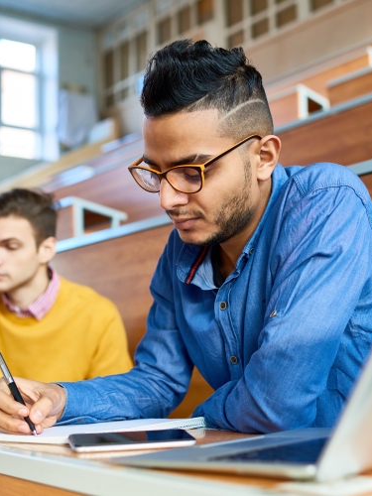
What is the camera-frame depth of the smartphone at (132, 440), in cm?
62.7
